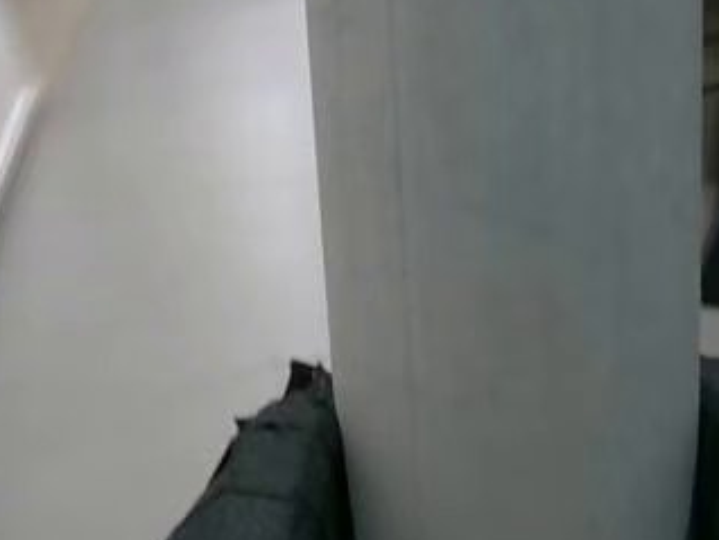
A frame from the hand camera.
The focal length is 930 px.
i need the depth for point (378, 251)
7.4 cm.

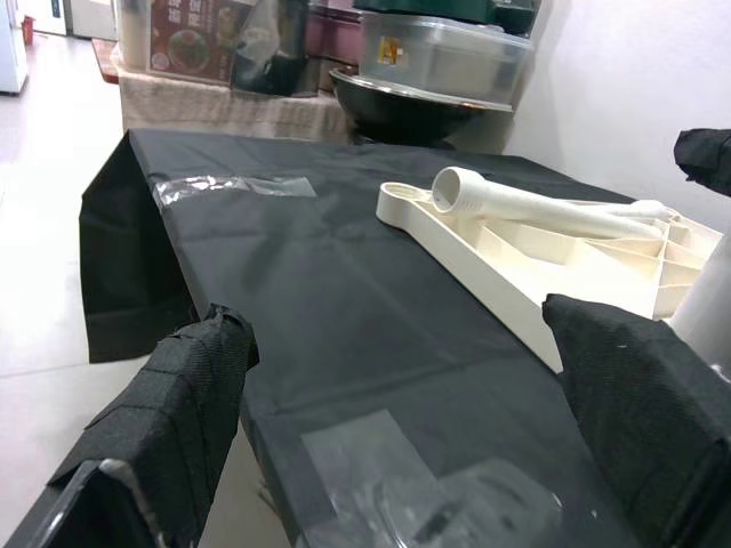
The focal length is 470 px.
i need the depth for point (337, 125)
120.6 cm.

